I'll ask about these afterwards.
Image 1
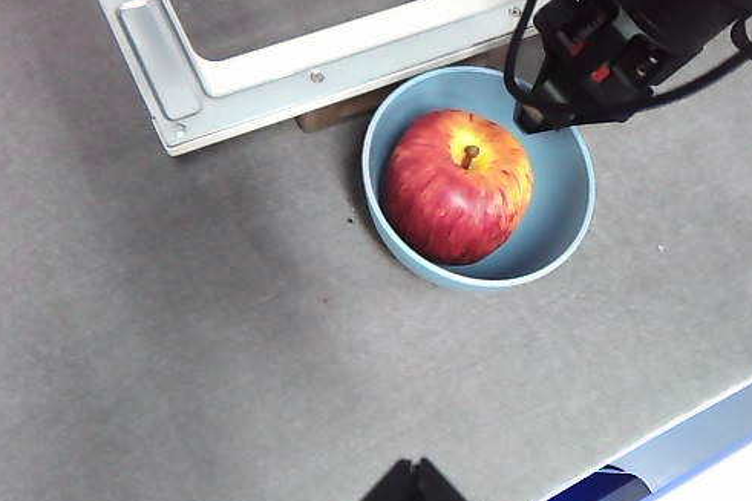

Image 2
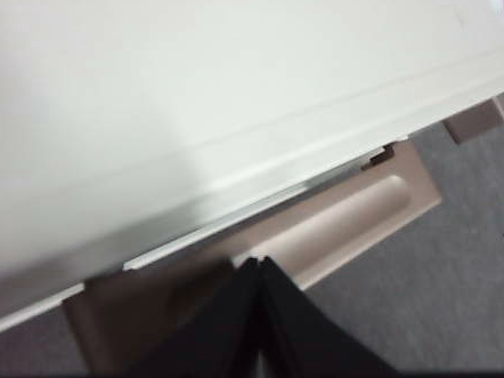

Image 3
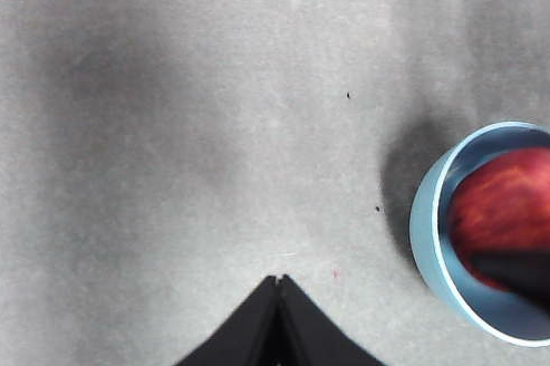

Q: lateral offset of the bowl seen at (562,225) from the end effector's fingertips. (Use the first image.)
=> 7.7 centimeters to the right.
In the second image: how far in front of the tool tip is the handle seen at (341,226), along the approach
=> Around 2.8 centimeters forward.
